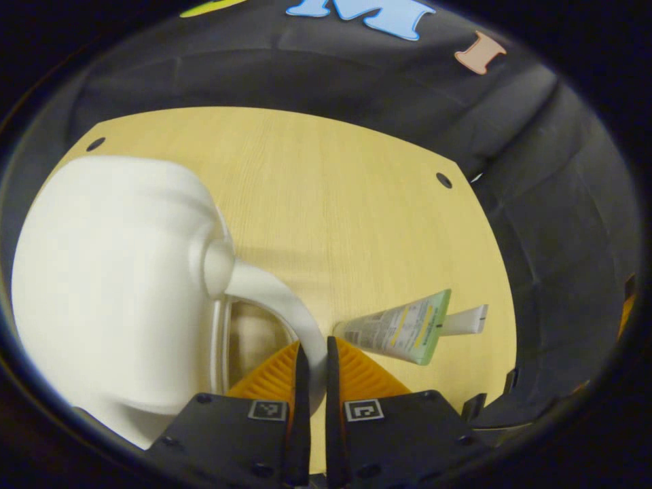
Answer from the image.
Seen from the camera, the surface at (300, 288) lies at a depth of 286 millimetres.
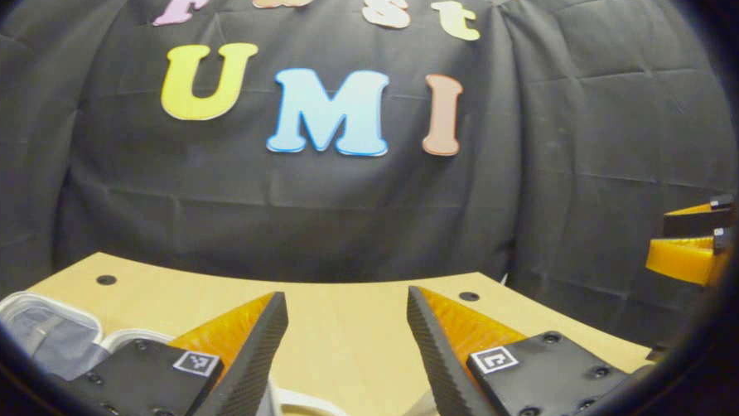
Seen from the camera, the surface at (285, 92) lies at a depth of 796 millimetres.
